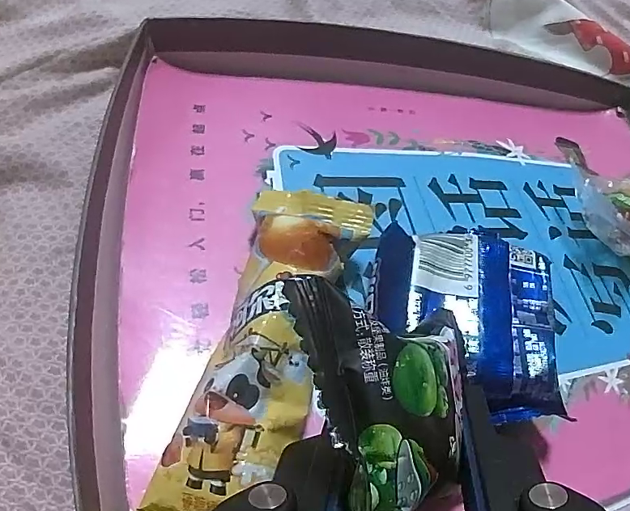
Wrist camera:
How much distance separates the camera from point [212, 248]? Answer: approximately 169 millimeters
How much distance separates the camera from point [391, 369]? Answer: approximately 96 millimeters
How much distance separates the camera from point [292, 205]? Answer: approximately 157 millimeters
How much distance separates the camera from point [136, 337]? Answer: approximately 144 millimeters
